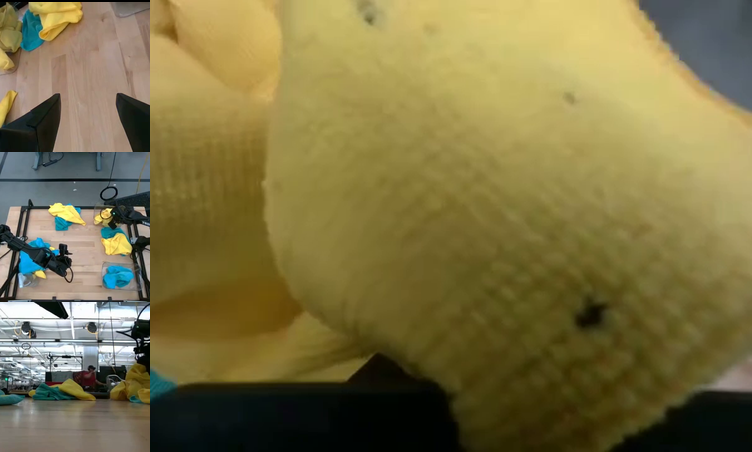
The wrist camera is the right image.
The depth of the surface at <523, 201> is 0.058 meters.
The camera sees the surface at <176, 265> at a depth of 0.106 meters.
Seen from the camera, the yellow cloth seen at <494, 214> lies at a depth of 0.058 meters.
From where the picture was taken, the surface at <250, 233> is about 0.112 meters away.
In the depth comparison of the surface at <436, 268> and the surface at <206, 238>, the closer one is the surface at <436, 268>.
A string stretched from the surface at <637, 283> to the yellow cloth seen at <494, 214> would measure 0.020 meters.
As the crow flies, the surface at <436, 268> to the surface at <176, 265> is 0.086 meters.
